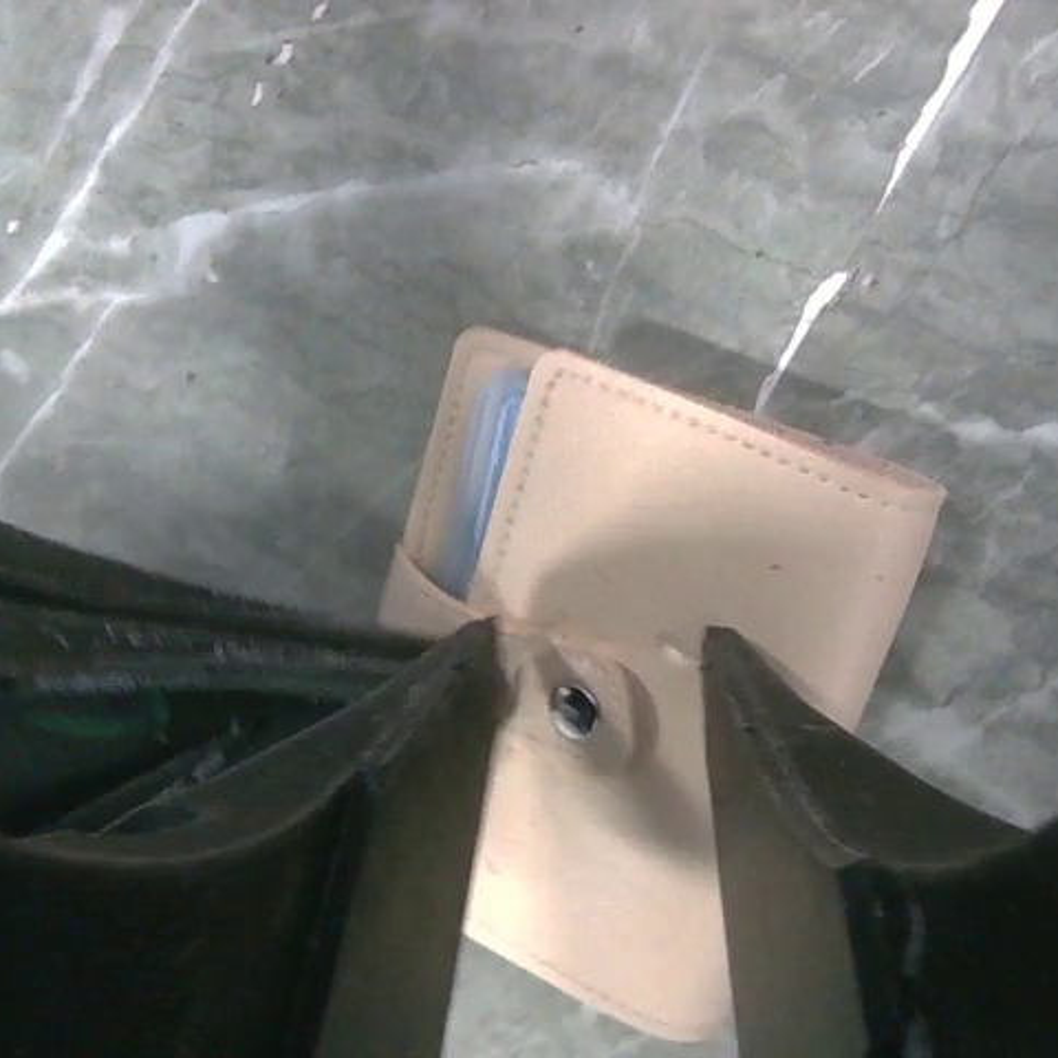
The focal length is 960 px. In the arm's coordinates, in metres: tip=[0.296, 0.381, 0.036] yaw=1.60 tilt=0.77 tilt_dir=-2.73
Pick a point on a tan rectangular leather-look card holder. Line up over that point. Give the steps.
Tan rectangular leather-look card holder: pixel (688, 519)
Spot straight below the gripper: (605, 637)
Offset right in the image: about 0.015 m
Offset up in the image: about 0.021 m
Image right, in the arm's axes = (cos(yaw), sin(yaw)) = (cos(1.60), sin(1.60)) = (-0.029, 1.000)
Image up, in the arm's axes = (-sin(yaw), cos(yaw)) = (-1.000, -0.029)
Move = offset right * image right + offset up * image up = 0.015 * (-0.029, 1.000) + 0.021 * (-1.000, -0.029) = (-0.021, 0.014) m
Goal = tip + move = (0.296, 0.381) + (-0.021, 0.014) = (0.275, 0.395) m
Length of the move = sqrt((-0.021)^2 + 0.014^2) = 0.025 m
Lined up before moving (within 0.02 m)? 0.025 >= 0.02, so no
